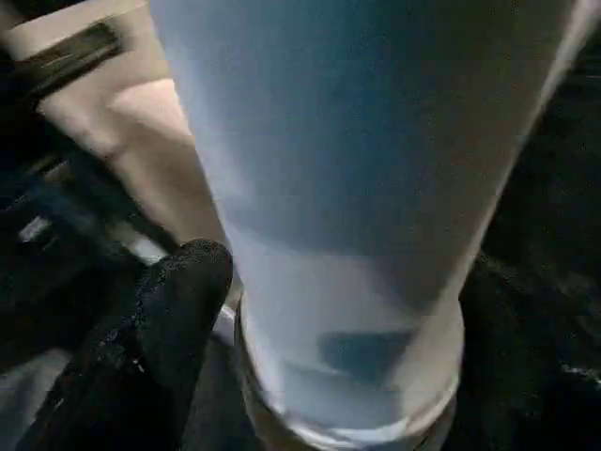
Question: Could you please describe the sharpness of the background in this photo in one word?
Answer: Blurry

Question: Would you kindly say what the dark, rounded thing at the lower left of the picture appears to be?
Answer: A black gripper finger

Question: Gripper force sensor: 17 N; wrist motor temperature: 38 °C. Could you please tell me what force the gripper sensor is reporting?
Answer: The gripper force sensor is reporting 17 N.

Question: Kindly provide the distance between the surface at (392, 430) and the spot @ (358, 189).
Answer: Roughly 5.7 cm.

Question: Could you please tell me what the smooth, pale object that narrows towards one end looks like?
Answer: A tapered cylinder

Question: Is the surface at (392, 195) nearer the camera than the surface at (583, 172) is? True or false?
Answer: True.

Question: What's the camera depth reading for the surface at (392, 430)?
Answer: Roughly 7.5 cm.

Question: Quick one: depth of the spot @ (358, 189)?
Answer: Roughly 4.3 cm.

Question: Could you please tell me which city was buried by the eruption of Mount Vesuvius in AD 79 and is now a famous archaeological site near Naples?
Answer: The city was Pompeii, although nearby Herculaneum was buried as well.

